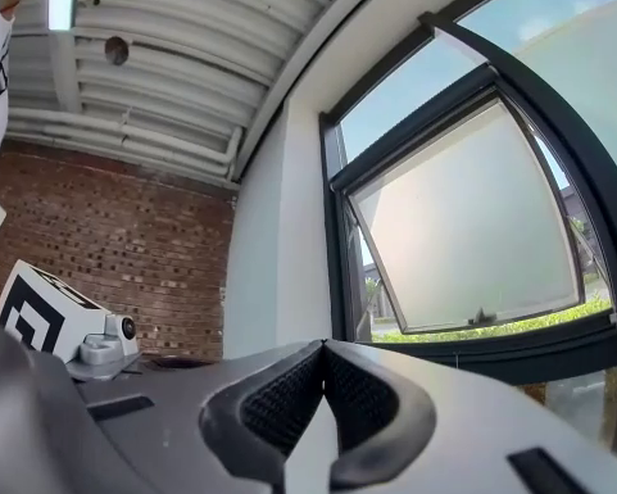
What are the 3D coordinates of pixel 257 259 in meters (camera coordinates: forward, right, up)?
(0.927, -0.248, -0.062)

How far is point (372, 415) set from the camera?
61 mm

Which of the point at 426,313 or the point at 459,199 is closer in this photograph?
the point at 459,199

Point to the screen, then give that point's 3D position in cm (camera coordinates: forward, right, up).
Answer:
(468, 236), at (59.3, 60.6, 3.8)

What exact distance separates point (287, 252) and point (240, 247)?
0.710m

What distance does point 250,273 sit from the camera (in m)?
0.996

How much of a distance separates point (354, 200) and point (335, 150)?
0.394m

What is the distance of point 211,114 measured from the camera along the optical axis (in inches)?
58.71

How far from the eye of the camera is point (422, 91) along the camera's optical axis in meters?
0.673

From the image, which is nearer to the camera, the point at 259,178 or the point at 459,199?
the point at 459,199

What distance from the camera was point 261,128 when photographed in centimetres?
146.2

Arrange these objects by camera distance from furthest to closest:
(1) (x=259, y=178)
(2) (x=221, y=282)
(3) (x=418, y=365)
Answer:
(2) (x=221, y=282), (1) (x=259, y=178), (3) (x=418, y=365)

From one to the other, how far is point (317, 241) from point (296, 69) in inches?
45.72

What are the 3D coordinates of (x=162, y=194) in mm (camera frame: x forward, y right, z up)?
(1525, -1332, 468)

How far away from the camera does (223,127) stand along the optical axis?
1625 millimetres

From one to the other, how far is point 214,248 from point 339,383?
1803 millimetres

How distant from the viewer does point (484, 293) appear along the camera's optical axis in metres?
0.567

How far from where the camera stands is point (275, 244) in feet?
2.489
